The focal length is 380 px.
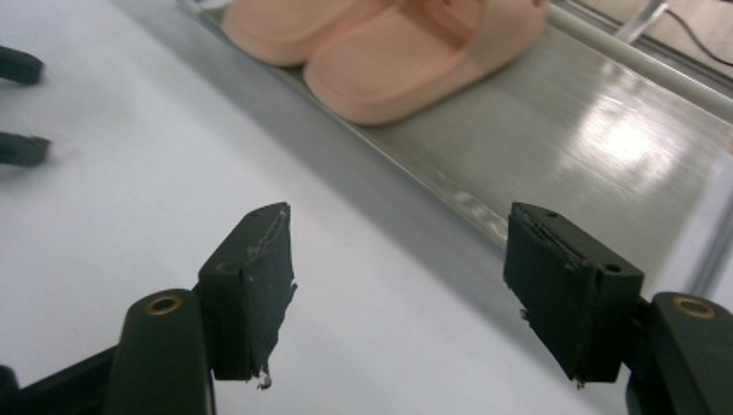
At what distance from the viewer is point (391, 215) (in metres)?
0.268

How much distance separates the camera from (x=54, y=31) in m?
0.332

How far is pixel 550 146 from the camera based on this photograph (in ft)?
0.990

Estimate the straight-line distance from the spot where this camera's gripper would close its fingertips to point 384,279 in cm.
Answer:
14.1

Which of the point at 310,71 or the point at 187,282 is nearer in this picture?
the point at 187,282

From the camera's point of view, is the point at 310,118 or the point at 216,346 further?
the point at 310,118

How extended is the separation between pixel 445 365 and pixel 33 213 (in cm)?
29.0

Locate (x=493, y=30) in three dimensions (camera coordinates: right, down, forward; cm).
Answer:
(10.1, -13.9, 29.5)

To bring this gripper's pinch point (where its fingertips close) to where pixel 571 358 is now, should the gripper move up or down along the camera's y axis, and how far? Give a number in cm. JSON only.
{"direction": "down", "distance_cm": 2.3}

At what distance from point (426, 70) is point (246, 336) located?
10.51 inches

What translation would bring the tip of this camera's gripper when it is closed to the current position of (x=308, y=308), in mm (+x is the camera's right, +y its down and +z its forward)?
(-45, 57, 123)

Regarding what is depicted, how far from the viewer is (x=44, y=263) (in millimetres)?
240

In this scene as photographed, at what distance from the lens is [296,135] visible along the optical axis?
295 mm

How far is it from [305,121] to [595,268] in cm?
26.1

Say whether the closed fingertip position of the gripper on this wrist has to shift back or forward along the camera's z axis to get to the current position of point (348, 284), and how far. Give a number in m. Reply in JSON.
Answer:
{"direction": "forward", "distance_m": 0.132}

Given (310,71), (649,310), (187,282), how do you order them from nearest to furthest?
(649,310)
(187,282)
(310,71)

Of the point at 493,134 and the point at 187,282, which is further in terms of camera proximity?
the point at 493,134

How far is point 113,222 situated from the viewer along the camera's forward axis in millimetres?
255

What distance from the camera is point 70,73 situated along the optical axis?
312 mm

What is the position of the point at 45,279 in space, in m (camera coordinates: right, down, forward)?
(-0.202, 0.046, 0.235)

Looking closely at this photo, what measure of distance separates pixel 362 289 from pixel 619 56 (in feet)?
1.077

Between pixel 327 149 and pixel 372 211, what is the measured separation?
63 mm

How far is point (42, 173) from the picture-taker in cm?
26.8

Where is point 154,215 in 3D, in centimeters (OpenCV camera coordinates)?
(-14.6, 0.6, 25.9)

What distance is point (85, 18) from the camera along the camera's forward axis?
0.342 m

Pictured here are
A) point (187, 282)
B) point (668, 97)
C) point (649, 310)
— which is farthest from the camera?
point (668, 97)

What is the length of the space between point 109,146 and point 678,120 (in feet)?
1.529
